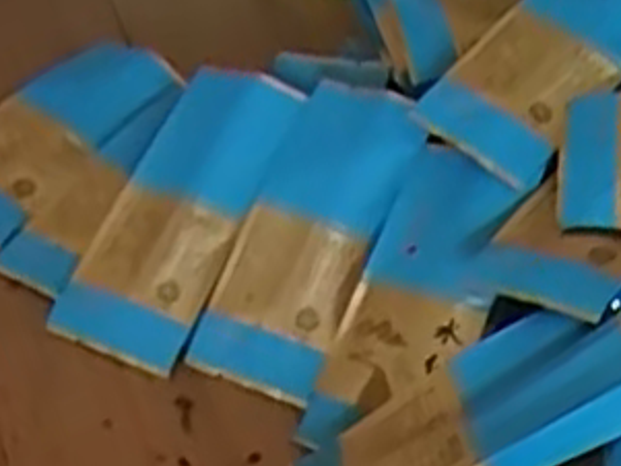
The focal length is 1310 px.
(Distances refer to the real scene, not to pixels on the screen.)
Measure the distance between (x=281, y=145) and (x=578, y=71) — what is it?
122 mm

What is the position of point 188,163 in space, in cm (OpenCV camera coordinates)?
(-4.8, -2.7, 53.2)

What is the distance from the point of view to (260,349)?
0.498m

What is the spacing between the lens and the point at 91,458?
46.0 cm

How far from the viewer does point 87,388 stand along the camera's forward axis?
1.604 ft

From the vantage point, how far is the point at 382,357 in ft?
1.566

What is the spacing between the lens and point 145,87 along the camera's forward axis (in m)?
0.613

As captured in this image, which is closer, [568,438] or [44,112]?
[568,438]

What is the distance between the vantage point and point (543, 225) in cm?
45.9

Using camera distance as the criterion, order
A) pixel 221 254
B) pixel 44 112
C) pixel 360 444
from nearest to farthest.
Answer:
1. pixel 360 444
2. pixel 221 254
3. pixel 44 112

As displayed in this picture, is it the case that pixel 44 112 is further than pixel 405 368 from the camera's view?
Yes

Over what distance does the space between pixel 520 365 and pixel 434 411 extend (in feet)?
0.111

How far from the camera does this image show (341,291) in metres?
0.497

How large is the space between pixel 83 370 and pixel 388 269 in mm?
120

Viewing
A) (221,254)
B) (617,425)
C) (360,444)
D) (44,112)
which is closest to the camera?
(617,425)

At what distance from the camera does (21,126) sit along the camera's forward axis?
0.590m

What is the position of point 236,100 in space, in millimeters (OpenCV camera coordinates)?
(-30, -54, 542)

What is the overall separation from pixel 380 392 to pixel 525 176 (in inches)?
3.78

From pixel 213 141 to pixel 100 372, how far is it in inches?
4.12

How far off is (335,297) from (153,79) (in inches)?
6.84

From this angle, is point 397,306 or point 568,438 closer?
point 568,438

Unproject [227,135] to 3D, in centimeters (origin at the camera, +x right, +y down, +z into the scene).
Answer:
(-3.3, -3.9, 53.4)

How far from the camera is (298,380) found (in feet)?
1.608
